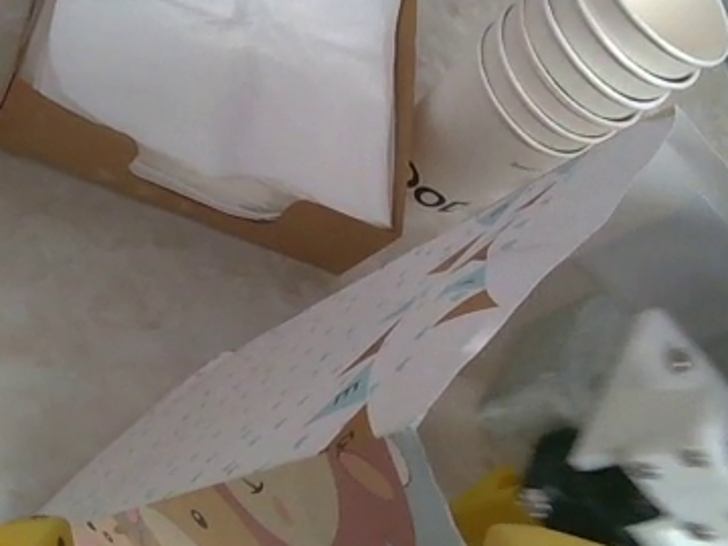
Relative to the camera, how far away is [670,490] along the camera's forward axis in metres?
0.16

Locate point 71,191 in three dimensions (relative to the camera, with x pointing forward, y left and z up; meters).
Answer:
(0.382, 0.145, 0.041)

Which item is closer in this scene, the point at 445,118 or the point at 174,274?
the point at 174,274

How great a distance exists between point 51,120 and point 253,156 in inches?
3.85

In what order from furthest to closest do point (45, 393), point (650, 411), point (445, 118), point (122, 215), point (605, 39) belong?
point (445, 118) > point (122, 215) > point (605, 39) > point (45, 393) > point (650, 411)

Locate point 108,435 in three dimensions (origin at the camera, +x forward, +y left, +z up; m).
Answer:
(0.350, 0.116, -0.074)

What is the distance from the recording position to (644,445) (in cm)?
15.9

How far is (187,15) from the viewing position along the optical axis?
0.40m

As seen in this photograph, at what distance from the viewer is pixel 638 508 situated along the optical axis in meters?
0.16

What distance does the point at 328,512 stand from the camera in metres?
0.13

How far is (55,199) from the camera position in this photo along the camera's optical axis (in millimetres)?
376

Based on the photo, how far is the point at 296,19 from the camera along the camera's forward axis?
0.45 meters

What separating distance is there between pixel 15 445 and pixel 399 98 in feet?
0.93

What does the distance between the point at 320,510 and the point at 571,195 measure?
0.290ft

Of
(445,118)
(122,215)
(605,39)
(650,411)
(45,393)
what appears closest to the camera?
(650,411)

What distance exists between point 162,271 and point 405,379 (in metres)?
0.28

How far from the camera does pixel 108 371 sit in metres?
0.36

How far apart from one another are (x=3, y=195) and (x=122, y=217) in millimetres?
59

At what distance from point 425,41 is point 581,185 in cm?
42.8

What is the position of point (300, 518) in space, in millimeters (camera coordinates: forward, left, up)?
(139, 11, -43)

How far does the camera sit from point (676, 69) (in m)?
0.38

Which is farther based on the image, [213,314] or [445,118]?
[445,118]

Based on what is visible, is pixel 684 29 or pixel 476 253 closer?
pixel 476 253
